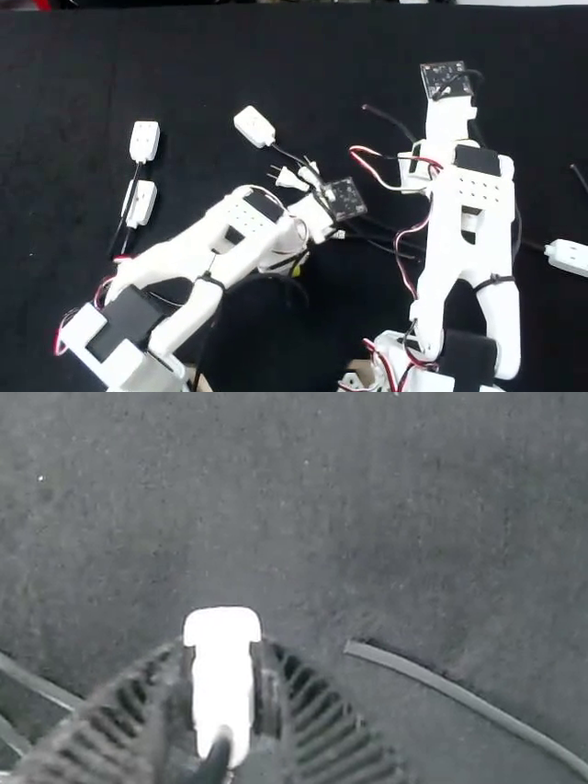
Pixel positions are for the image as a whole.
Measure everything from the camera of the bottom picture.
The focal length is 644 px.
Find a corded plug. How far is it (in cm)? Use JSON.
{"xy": [220, 701], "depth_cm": 11.9}
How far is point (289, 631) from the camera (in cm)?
19.3
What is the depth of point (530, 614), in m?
0.199
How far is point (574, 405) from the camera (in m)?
0.196
